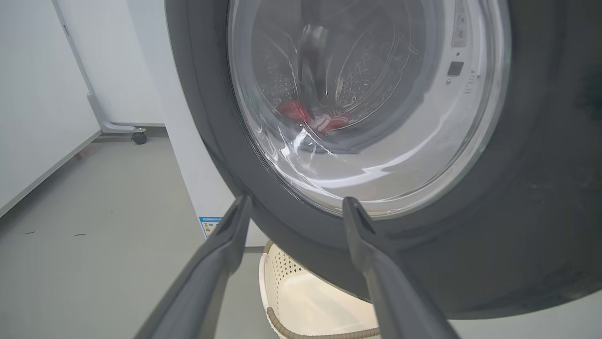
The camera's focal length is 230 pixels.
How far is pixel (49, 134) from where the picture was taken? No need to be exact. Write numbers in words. Seventy-three centimetres
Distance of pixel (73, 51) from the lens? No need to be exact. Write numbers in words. Seventy-eight centimetres
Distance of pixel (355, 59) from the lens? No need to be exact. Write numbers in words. Thirty-seven centimetres
